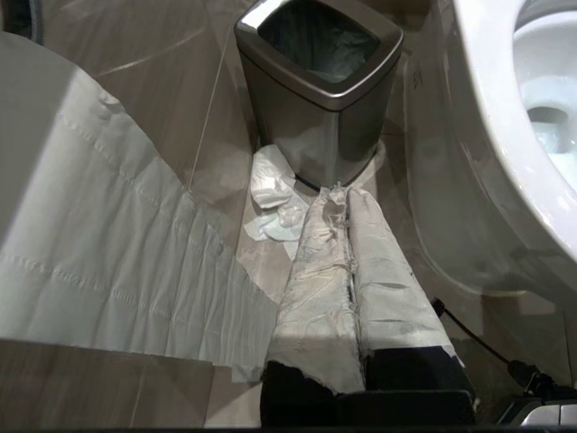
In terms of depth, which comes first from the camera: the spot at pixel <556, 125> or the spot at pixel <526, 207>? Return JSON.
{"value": "spot at pixel <526, 207>"}
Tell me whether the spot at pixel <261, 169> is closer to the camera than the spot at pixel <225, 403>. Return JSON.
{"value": false}
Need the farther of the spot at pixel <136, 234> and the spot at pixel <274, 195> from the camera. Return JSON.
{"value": "spot at pixel <274, 195>"}
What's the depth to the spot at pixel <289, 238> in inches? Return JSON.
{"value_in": 30.4}
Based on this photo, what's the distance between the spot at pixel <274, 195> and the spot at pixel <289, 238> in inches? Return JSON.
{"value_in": 3.5}
